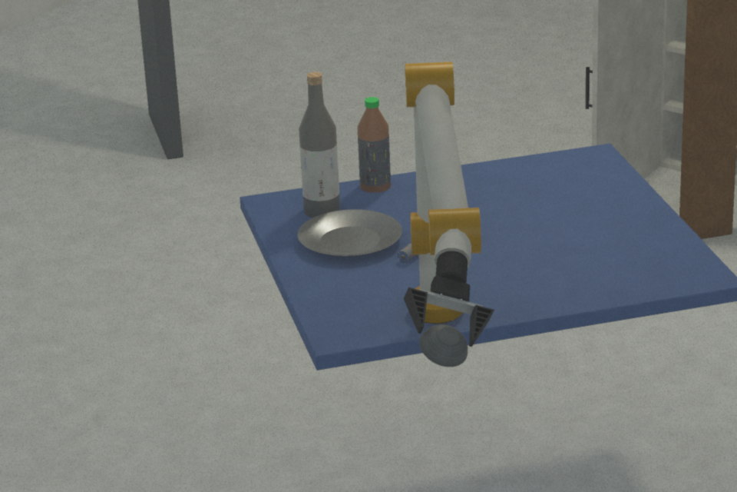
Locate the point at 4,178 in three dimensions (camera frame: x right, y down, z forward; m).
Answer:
(-1.081, -0.199, 5.699)

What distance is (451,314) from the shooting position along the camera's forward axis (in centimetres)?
351.9

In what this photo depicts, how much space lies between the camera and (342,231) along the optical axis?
387.6cm

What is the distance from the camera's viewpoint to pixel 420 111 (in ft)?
11.026

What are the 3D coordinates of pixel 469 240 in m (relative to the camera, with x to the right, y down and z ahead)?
(0.168, -0.010, 3.195)

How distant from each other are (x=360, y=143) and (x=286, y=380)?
805mm

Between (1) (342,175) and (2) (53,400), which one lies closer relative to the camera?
(2) (53,400)

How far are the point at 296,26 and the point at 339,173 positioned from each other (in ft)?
4.173

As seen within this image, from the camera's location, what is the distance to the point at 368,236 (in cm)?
385.0

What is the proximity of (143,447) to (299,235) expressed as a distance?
793 millimetres

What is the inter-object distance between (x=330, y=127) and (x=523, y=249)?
461 mm

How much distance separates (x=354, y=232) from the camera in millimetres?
3868

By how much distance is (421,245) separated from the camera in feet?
11.363

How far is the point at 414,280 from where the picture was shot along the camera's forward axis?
12.071ft

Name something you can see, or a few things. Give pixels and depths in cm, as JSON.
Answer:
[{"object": "plate", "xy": [349, 232], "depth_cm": 386.9}, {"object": "bottle", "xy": [318, 154], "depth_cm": 387.6}]

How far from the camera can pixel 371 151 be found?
13.124ft

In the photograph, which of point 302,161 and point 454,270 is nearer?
point 454,270

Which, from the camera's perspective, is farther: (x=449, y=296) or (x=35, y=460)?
(x=35, y=460)
